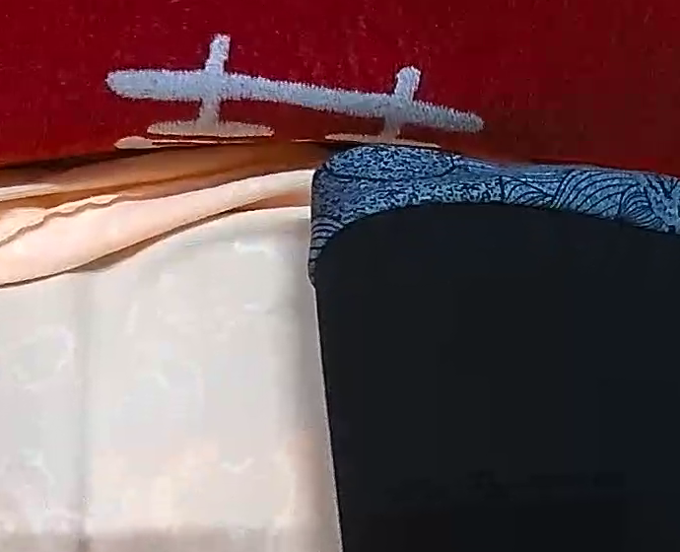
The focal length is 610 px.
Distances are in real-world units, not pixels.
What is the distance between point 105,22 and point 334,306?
13.0cm

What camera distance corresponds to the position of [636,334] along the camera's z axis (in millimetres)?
197

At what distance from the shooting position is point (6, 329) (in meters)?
0.23

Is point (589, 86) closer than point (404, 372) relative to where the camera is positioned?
No

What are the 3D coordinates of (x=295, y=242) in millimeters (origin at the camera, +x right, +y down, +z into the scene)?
(-19, -15, 265)

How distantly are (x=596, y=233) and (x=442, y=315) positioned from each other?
0.07 metres

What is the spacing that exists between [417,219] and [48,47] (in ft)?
0.47

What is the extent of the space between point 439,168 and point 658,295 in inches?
3.72

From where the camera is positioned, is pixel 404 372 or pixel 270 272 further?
pixel 270 272

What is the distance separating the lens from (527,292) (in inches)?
7.65

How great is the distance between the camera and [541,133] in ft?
0.86

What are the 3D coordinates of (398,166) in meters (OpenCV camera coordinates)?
(0.021, -0.041, 0.220)

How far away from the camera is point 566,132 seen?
0.27 metres

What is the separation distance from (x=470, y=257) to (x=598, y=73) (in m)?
0.12

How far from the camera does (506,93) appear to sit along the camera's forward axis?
0.803ft

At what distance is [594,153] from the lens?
0.906 feet

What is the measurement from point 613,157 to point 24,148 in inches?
10.47

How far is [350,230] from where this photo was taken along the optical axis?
0.683 feet

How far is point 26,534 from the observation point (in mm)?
188

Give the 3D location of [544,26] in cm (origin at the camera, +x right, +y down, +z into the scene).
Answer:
(8.1, -10.6, 22.3)

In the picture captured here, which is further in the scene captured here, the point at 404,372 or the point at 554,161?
the point at 554,161
